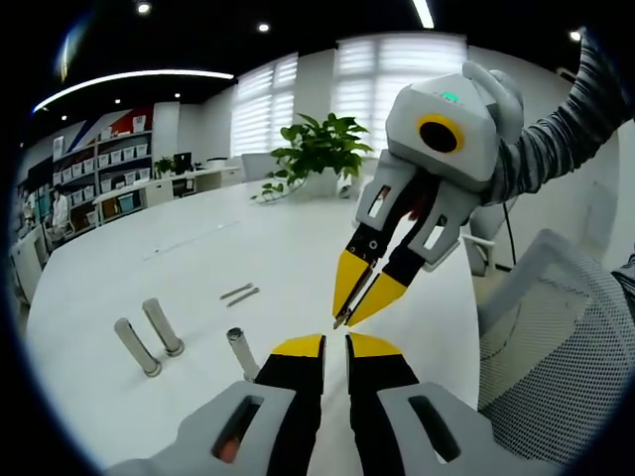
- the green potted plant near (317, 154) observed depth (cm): 76.3
